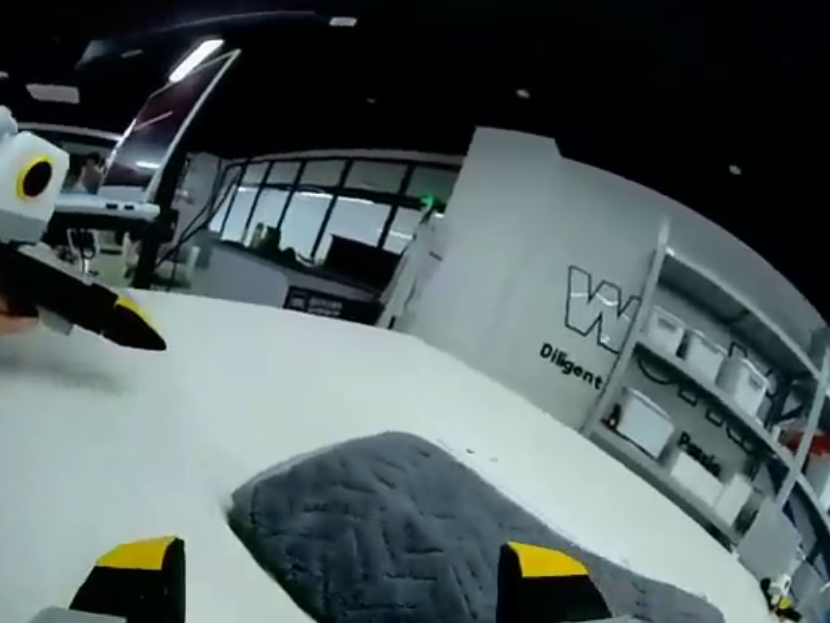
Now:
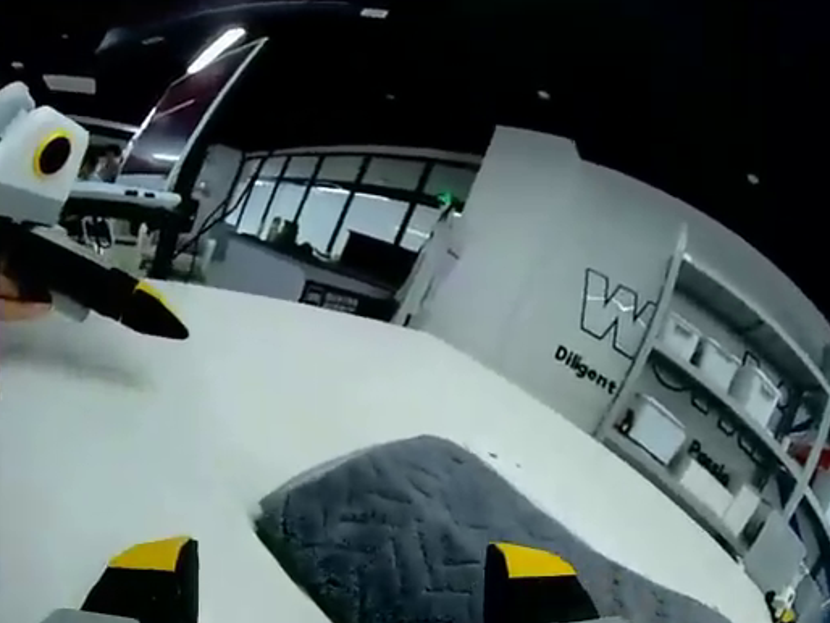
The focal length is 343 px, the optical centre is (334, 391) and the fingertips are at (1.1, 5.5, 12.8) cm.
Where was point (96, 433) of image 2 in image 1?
[82, 437]
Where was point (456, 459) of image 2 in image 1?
[423, 452]
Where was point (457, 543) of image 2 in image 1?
[421, 531]
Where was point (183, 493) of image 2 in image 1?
[162, 490]
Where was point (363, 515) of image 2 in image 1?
[325, 504]
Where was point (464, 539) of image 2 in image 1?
[428, 528]
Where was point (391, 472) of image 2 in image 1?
[356, 464]
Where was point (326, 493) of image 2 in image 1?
[292, 484]
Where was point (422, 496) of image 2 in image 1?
[386, 487]
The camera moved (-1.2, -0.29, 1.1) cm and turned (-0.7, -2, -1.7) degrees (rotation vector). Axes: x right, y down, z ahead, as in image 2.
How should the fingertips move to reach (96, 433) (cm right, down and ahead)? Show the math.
Match in image 1: (82, 437)
Lens distortion: too large to triangulate
Depth by eye ≈ 14.9 cm
Right of the camera ≈ -12.7 cm
Down from the camera ≈ 2.2 cm
Offset = (right, down, depth) - fingertips = (-12.7, 2.2, 14.9) - (1.1, 5.5, 12.8) = (-13.8, -3.3, 2.1) cm
Between the fingers? no
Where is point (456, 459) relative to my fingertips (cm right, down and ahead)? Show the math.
Match in image 1: (423, 452)
Lens distortion: too large to triangulate
Depth by eye ≈ 20.8 cm
Right of the camera ≈ 7.8 cm
Down from the camera ≈ 4.3 cm
Offset = (right, down, depth) - fingertips = (7.8, 4.3, 20.8) - (1.1, 5.5, 12.8) = (6.7, -1.2, 8.0) cm
Between the fingers? no
